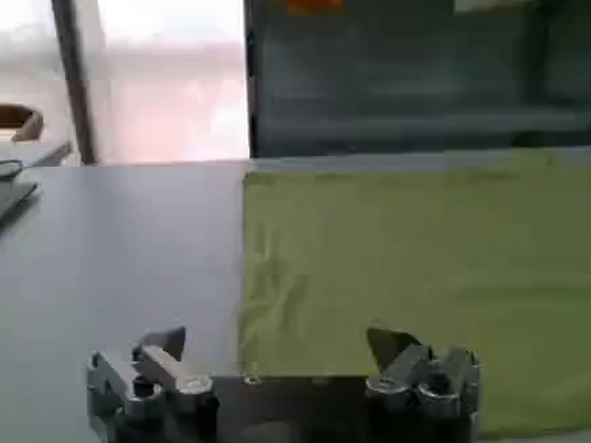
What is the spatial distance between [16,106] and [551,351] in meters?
1.805

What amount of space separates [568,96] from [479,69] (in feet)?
0.912

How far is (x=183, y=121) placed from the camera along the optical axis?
5.770ft

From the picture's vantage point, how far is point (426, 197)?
0.518m

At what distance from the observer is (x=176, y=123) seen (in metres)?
1.762

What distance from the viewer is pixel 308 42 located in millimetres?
1476

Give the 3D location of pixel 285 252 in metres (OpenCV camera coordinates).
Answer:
(-0.010, 0.027, 0.392)

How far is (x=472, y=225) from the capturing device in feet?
1.459

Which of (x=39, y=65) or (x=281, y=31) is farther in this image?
(x=39, y=65)

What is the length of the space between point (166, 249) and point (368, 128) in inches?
36.08

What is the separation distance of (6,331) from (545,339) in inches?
13.70

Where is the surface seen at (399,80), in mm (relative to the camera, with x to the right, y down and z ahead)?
(345, -477, 1559)

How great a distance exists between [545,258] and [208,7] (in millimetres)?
1552

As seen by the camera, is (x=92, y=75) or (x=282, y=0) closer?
(x=282, y=0)

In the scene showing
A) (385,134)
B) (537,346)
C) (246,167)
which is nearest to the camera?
(537,346)

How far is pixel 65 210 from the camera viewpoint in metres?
0.491

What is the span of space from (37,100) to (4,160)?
1.247 metres

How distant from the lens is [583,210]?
0.480m

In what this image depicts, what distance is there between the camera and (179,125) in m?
1.765

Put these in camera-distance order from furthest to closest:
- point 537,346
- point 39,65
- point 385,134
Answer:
point 39,65
point 385,134
point 537,346

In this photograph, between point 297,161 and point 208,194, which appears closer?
point 208,194

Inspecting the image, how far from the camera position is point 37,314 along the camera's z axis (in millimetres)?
302

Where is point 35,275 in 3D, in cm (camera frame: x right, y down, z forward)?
(-21.9, 4.6, 35.5)
